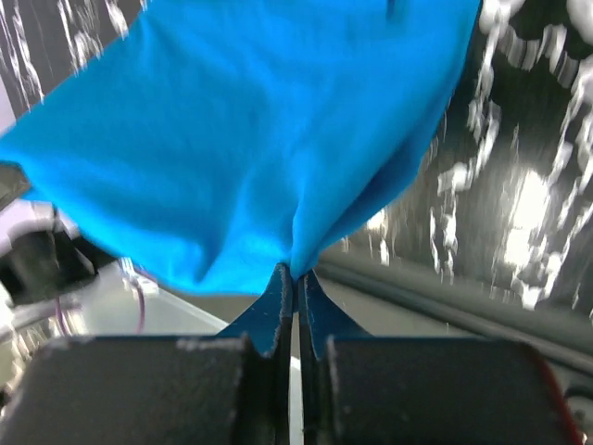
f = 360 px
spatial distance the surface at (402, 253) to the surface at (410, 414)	26.5 cm
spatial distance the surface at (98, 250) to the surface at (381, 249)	35.3 cm
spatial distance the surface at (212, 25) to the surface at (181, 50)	2.9 cm
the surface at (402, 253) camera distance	28.5 cm
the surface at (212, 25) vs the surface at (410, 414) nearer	The surface at (410, 414)
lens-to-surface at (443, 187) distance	24.9 cm
